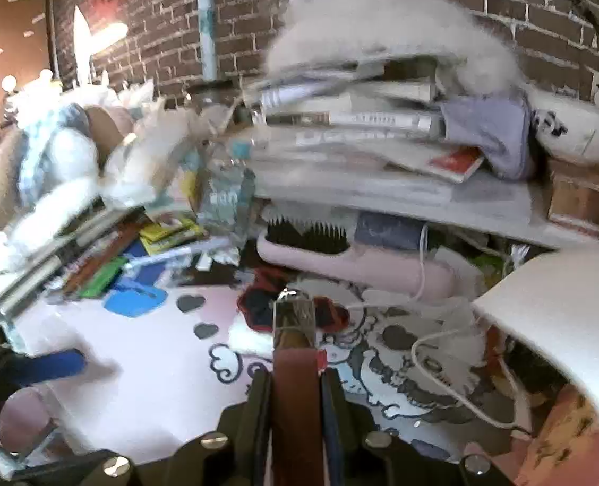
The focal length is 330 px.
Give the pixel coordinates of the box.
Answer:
[573, 444]

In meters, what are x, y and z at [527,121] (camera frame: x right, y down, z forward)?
(0.221, -0.131, 0.248)

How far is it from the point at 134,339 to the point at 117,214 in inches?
8.72

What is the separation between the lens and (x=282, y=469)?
8.1 cm

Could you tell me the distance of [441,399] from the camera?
196mm

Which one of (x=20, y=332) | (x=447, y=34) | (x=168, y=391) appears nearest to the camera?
(x=168, y=391)

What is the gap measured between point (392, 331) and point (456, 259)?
104 mm

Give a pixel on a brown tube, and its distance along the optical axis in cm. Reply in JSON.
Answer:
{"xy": [298, 428], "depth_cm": 9.2}

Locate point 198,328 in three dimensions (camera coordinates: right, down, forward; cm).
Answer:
(-8.8, 7.2, 26.6)

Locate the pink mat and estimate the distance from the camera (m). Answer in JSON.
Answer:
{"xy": [170, 412], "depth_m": 0.195}

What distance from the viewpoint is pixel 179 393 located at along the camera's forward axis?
0.21m

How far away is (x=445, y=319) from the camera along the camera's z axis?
0.830 feet

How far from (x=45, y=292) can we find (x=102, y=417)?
0.21 meters

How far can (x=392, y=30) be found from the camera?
0.34 metres

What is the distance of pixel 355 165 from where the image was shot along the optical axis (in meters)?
0.32

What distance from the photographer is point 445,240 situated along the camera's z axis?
0.33 meters

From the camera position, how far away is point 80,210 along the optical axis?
12.68 inches

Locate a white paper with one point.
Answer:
(579, 327)

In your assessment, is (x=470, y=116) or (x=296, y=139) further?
(x=296, y=139)

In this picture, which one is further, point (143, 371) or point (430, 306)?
point (430, 306)

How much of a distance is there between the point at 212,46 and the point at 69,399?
74.0 cm
